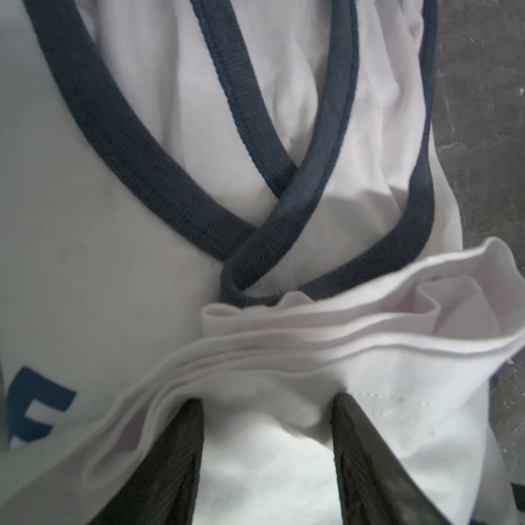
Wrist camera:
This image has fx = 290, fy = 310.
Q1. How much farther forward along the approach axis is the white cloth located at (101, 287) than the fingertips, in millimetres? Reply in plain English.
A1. Around 24 millimeters to go.

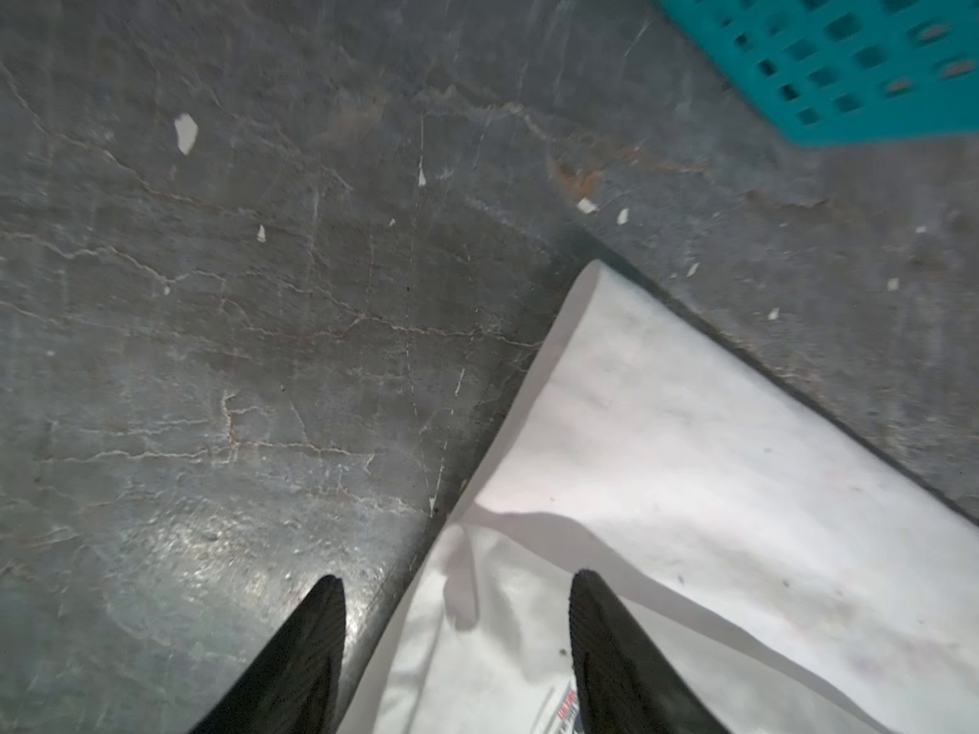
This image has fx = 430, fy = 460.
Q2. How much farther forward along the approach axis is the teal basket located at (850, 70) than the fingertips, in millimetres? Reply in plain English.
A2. Around 74 millimeters to go.

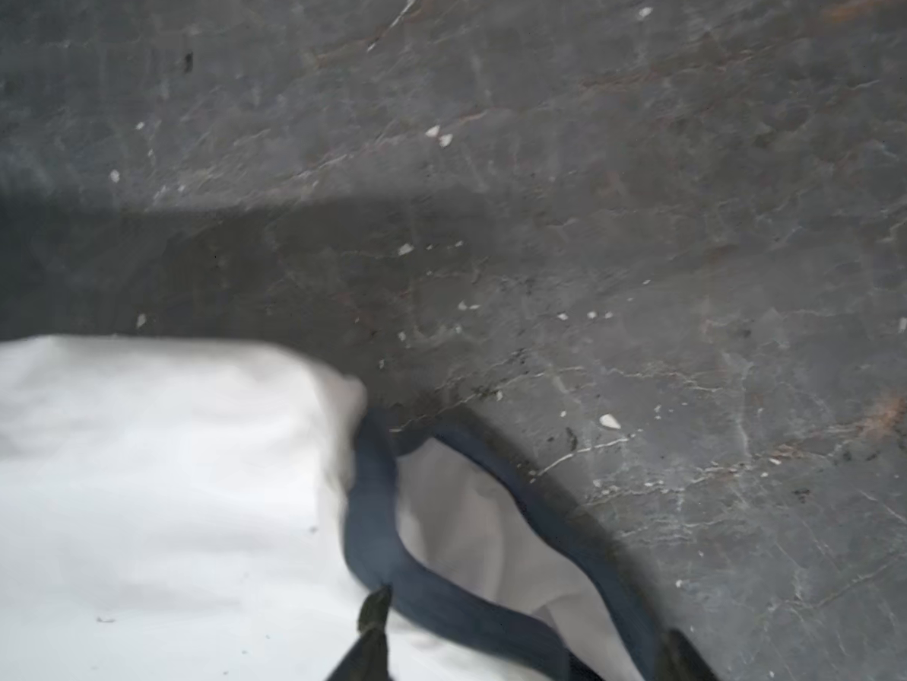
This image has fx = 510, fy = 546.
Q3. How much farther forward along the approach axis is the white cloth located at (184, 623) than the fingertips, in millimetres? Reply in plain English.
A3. Around 88 millimeters to go.

